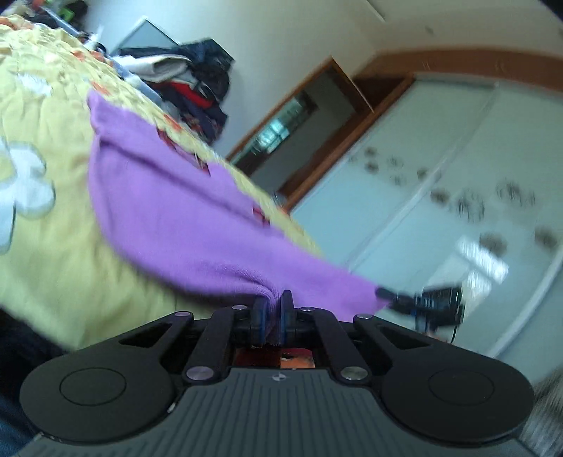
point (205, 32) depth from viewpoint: 6.2 ft
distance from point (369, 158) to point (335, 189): 1.0 ft
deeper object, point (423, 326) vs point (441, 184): point (441, 184)
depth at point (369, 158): 5.2 ft
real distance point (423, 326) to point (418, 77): 6.7 ft
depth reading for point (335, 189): 5.5 ft
